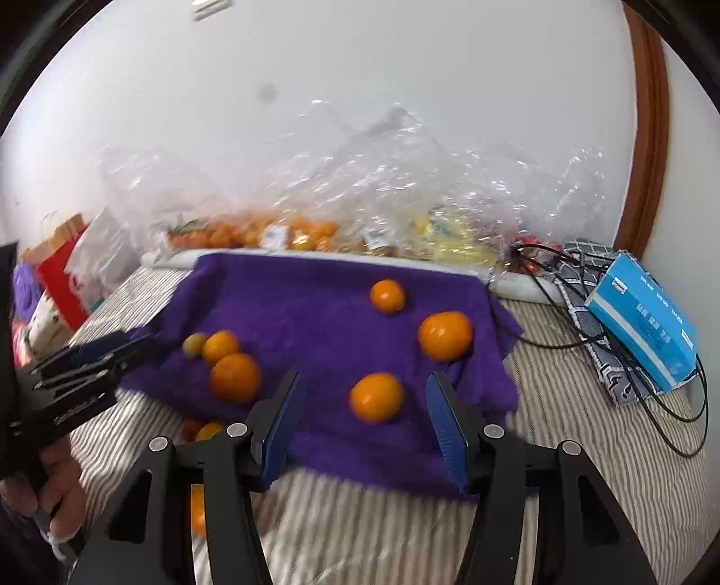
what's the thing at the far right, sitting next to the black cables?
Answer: a blue box
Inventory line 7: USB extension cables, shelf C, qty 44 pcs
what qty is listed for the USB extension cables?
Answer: 44 pcs
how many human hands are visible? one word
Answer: One
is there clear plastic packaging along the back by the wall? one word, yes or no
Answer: Yes
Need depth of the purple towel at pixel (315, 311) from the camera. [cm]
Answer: 29.0 cm
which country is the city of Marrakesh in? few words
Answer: Morocco
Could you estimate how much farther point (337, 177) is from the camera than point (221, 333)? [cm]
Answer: 14.9 cm
